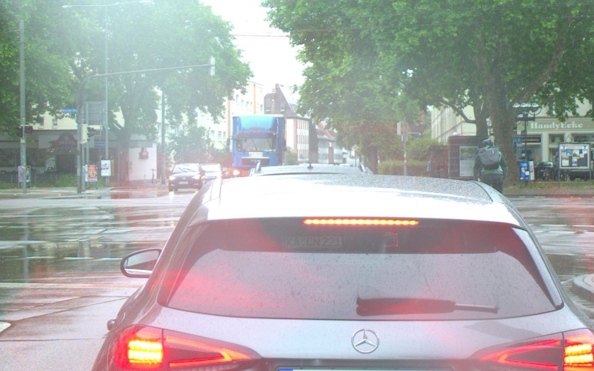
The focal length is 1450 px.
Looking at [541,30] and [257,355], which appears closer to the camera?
[257,355]

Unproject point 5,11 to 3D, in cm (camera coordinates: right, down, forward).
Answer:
(-1608, -954, 8016)

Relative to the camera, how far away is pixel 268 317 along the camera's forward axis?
4.23 meters

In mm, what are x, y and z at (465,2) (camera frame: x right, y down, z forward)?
(7113, -7656, 61019)

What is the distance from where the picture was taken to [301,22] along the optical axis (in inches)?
2525

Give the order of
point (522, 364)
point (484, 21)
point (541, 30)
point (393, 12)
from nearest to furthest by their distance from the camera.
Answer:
point (522, 364) → point (393, 12) → point (484, 21) → point (541, 30)

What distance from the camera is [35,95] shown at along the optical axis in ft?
258

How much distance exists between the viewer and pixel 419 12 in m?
60.5

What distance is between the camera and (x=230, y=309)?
14.0 feet

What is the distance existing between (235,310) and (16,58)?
7744 centimetres

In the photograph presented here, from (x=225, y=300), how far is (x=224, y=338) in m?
0.11

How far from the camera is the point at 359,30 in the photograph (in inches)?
2851

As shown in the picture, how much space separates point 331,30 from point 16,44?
2017 centimetres

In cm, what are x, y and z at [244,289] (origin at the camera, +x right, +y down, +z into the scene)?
(-15, 30, 421)

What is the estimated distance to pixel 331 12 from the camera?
69.4 metres

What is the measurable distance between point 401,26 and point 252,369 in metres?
57.7

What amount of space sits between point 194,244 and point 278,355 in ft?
1.40

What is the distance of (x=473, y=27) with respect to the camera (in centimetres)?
7164

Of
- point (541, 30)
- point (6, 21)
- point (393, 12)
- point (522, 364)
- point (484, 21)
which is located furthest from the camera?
point (6, 21)

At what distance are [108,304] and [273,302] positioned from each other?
0.50m

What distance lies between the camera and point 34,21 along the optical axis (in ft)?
257

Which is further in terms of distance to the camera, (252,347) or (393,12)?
(393,12)
